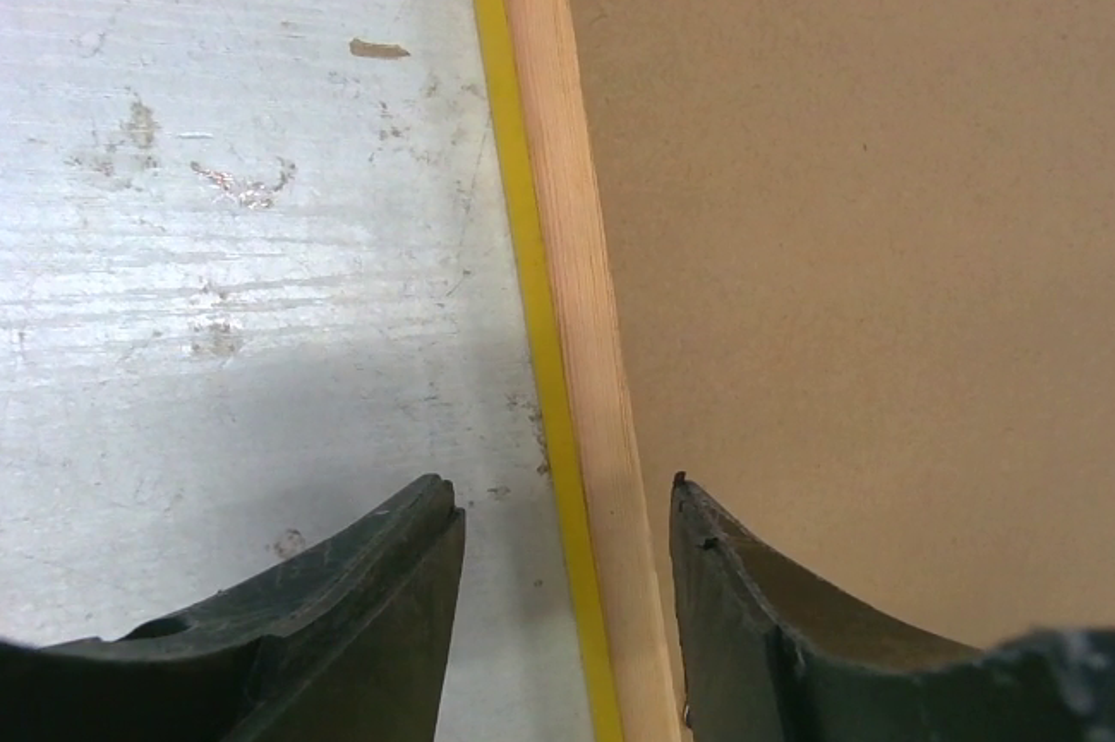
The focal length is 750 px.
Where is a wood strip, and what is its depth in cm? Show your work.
Pixel: (613, 460)
Opposite edges: (570, 402), (626, 393)
Span in pixels = sqrt((626 - 570)^2 + (402 - 393)^2) = 57 px
Physical span: about 1.4 cm
Distance = focal length * physical span / span in pixels = 750 * 1.4 / 57 = 18.4 cm
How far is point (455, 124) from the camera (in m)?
0.169
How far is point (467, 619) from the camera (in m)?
0.176
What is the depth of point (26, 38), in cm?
13.8
